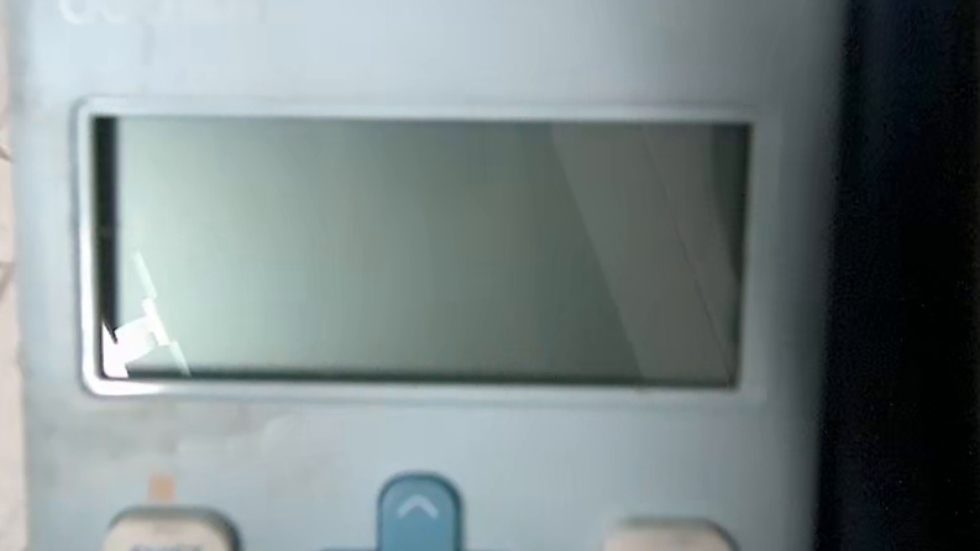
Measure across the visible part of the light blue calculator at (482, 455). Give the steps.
True size ≈ 7.2 cm
Edge pixels: (26, 455), (815, 455)
Apparent size = 815 - 26 = 789 px
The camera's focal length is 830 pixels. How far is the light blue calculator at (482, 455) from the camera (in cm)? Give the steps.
Depth = focal length · true size / apparent size = 830 · 7.2 / 789 = 7.6 cm
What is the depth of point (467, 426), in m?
0.076
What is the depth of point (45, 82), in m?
0.077
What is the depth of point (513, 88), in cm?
7.7
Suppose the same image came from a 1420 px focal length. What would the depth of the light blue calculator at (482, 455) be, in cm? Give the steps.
Depth = focal length · true size / apparent size = 1420 · 7.2 / 789 = 13.0 cm
